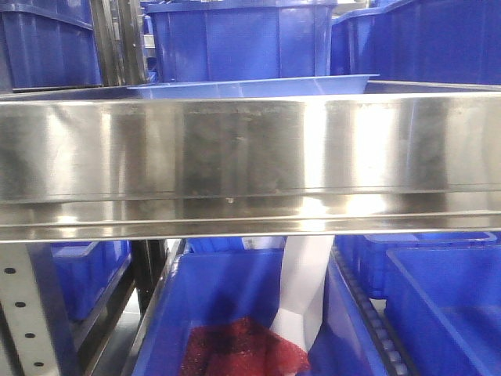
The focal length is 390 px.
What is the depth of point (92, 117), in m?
0.26
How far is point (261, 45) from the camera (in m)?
0.73
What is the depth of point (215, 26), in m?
0.72
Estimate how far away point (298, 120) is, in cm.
25.9
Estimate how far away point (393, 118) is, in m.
0.26
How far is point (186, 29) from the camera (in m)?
0.72
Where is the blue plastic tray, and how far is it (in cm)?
(342, 83), 50.0 cm
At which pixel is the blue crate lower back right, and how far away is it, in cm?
(369, 252), 99.3 cm
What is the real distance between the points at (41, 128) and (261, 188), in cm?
15.4
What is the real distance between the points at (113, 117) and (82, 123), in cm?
2.2
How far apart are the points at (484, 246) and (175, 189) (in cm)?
91.6
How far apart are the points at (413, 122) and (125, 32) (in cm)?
93.0
